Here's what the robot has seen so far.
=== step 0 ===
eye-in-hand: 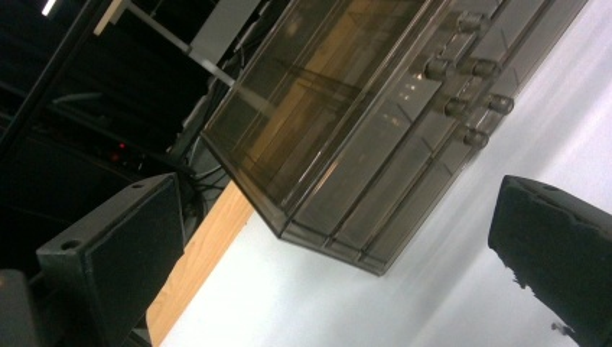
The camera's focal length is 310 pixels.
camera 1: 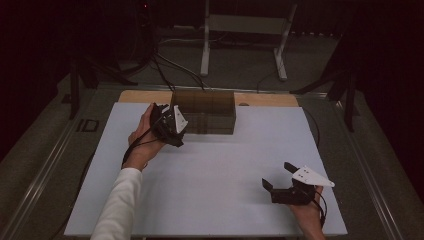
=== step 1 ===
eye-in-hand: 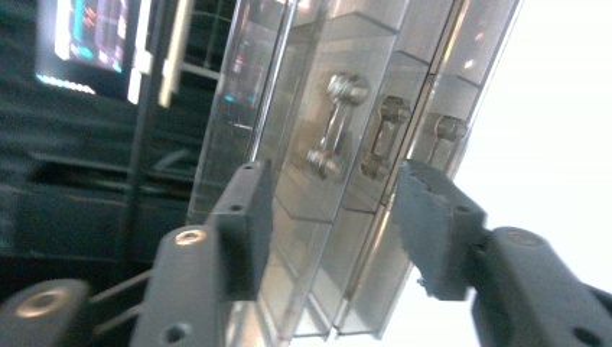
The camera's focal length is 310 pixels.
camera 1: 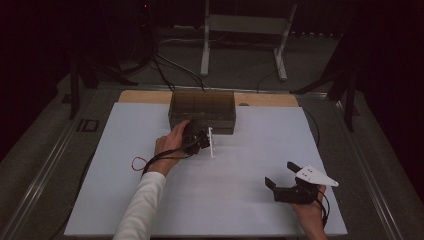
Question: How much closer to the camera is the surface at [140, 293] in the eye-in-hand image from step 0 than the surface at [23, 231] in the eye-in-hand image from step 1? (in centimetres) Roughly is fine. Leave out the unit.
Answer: 94

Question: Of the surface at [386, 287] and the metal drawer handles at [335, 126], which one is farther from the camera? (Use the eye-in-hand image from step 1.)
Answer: surface at [386, 287]

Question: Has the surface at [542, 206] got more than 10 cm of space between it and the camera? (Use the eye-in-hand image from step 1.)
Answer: Yes.

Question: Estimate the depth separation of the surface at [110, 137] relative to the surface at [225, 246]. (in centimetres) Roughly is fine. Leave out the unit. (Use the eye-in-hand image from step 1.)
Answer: 157

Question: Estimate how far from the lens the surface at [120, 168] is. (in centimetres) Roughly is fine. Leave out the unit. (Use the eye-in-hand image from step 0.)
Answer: 122

